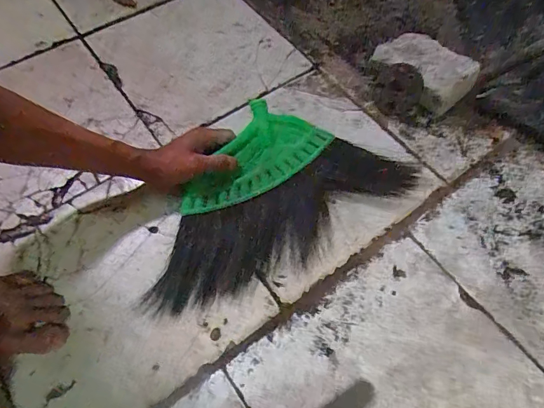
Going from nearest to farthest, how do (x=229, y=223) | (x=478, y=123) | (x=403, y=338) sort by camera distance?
1. (x=403, y=338)
2. (x=229, y=223)
3. (x=478, y=123)

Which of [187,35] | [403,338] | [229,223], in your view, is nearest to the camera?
[403,338]

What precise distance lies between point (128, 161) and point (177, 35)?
328 millimetres

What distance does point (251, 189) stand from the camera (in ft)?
1.80

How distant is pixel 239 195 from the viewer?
54.4 centimetres

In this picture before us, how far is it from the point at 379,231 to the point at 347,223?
0.04 metres

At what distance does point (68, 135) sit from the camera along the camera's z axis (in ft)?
1.61

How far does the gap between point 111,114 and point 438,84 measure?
515 mm

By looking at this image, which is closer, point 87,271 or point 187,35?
point 87,271

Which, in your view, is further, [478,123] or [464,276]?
[478,123]

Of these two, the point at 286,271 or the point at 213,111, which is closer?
the point at 286,271

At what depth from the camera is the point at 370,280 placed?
20.36 inches

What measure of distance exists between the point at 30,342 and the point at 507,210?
64.1 centimetres

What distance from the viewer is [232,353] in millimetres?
473

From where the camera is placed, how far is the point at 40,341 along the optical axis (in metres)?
0.47

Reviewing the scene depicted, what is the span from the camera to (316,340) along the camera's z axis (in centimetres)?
48.3

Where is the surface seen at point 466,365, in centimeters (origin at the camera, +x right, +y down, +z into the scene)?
(22.8, 18.9, 47.0)

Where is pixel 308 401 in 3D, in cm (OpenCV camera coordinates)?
(4.1, 22.0, 44.8)

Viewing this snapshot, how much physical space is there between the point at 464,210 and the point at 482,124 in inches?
6.24

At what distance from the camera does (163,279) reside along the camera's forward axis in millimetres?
513

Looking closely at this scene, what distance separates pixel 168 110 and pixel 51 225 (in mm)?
249

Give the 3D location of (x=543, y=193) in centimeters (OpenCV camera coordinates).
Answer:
(39.1, -1.5, 57.9)

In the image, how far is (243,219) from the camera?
1.775 ft
